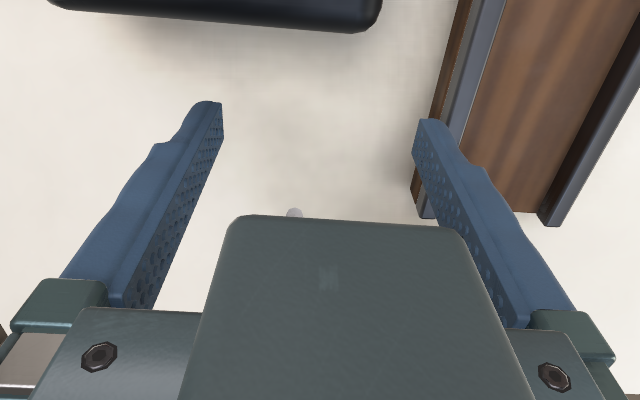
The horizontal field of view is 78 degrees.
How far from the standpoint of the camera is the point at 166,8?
13.3 centimetres

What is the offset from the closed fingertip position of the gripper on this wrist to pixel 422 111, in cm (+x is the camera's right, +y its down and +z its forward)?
(5.4, -1.7, 4.3)

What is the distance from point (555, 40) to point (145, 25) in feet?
0.606

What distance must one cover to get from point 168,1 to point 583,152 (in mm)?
193

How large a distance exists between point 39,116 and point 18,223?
0.284 feet

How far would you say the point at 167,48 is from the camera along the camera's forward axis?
190 mm

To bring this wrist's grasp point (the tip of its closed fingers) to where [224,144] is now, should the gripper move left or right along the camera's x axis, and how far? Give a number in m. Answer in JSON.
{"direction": "left", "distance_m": 0.054}

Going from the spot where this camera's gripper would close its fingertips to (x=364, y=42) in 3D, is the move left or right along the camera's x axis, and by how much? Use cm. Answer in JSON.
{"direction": "right", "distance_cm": 2.1}

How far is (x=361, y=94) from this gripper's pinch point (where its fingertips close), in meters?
0.050

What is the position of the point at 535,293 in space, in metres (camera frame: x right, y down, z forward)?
(0.047, 0.021, 0.087)

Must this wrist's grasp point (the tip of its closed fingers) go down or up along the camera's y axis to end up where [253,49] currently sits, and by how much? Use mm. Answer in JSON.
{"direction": "up", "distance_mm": 43}

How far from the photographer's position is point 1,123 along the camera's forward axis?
0.214 m

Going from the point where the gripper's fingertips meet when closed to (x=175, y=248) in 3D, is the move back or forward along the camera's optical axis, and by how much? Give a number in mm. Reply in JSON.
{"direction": "back", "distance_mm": 55}

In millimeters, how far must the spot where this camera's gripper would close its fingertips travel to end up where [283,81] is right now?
49

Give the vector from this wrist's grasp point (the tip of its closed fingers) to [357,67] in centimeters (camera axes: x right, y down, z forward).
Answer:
(1.9, -3.6, 3.0)

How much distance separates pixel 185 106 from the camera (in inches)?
8.18

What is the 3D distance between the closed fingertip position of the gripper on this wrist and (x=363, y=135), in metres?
0.057

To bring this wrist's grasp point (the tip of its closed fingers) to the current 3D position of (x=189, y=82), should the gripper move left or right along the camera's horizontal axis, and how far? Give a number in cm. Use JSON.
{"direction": "left", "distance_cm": 6.6}

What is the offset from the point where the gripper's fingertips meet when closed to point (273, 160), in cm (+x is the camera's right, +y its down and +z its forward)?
(-2.7, 0.7, 6.1)

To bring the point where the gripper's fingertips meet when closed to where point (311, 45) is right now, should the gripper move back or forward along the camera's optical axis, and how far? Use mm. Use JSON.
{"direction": "forward", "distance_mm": 24}
